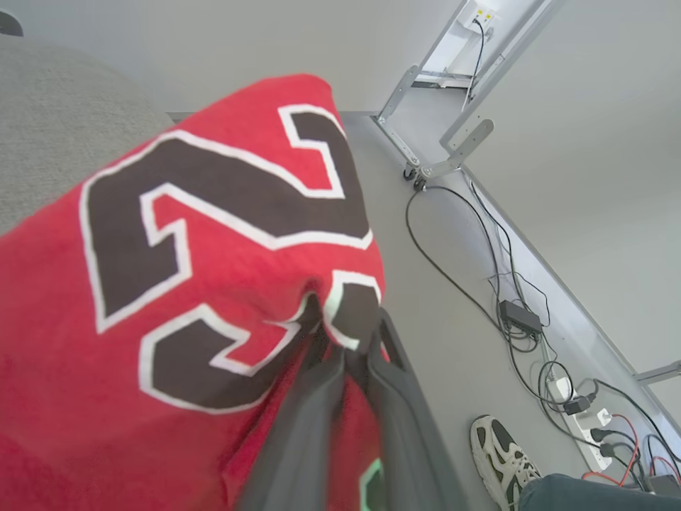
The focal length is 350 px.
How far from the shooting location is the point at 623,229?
87.2cm

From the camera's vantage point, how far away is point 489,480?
0.613 metres

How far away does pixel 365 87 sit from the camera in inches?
37.31

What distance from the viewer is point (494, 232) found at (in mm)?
1101

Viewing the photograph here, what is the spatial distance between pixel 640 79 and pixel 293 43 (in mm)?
738

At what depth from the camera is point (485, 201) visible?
1.182 metres

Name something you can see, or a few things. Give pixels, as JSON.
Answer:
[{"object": "garment", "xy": [5, 397]}]

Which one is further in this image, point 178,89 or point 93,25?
point 178,89

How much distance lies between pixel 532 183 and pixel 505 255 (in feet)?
0.735

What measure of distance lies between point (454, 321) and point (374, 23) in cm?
69.8

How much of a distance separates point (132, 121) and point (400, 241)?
0.676 metres

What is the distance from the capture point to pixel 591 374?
0.936 m

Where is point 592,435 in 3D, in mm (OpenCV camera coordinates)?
(603, 431, 810)

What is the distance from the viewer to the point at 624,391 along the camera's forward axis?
957 mm

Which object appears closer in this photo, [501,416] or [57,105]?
[57,105]

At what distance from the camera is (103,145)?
0.261 metres

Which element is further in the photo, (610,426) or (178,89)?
(610,426)

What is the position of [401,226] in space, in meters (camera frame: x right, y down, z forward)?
(0.158, -0.076, 0.916)
